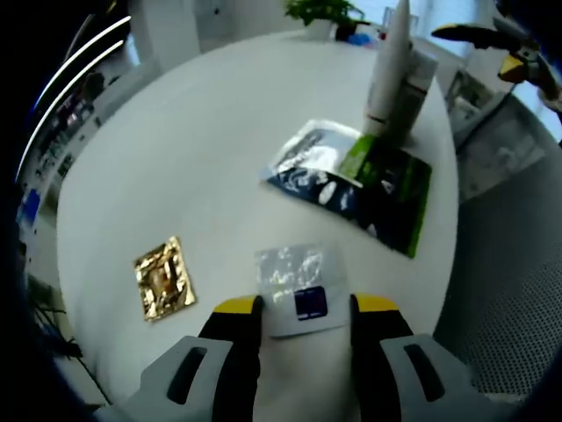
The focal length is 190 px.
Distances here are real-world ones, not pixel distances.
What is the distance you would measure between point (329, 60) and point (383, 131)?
1.280ft

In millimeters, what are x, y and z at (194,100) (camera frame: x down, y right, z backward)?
(-231, -207, -276)

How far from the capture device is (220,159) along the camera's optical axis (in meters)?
0.186

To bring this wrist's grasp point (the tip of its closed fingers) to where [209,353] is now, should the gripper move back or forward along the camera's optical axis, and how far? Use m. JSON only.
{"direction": "back", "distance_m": 0.076}

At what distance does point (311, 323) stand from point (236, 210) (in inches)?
4.29

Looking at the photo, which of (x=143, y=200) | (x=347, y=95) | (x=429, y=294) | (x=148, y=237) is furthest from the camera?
(x=347, y=95)

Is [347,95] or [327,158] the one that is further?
[347,95]

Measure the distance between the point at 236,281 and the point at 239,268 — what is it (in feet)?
0.034

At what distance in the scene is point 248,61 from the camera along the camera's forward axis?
1.285 ft

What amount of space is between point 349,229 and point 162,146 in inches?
11.00

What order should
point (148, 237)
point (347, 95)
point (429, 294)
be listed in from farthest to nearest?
point (347, 95) > point (148, 237) > point (429, 294)

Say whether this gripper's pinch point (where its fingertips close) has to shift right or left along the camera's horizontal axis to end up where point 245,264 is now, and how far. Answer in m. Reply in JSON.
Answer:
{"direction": "left", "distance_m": 0.037}

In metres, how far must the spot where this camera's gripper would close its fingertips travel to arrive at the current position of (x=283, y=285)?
0.010

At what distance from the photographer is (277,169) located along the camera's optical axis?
0.173 metres

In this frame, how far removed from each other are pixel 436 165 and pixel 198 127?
32.9 centimetres

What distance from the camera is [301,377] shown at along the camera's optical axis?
9.4 cm

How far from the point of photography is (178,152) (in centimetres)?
19.9

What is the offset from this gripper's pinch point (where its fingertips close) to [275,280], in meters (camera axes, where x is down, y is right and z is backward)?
(-0.003, -0.014, -0.008)

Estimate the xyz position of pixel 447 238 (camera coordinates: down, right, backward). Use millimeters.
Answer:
(21, 144, -137)

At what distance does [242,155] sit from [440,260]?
22.2 centimetres

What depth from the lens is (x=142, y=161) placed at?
0.200 metres

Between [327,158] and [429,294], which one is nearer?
[429,294]

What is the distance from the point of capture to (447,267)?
12.4 cm

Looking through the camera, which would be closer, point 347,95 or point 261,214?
point 261,214

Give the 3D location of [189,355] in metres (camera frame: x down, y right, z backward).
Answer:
(0.051, -0.040, -0.045)

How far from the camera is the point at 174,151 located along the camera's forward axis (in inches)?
7.90

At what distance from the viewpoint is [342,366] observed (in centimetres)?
9.7
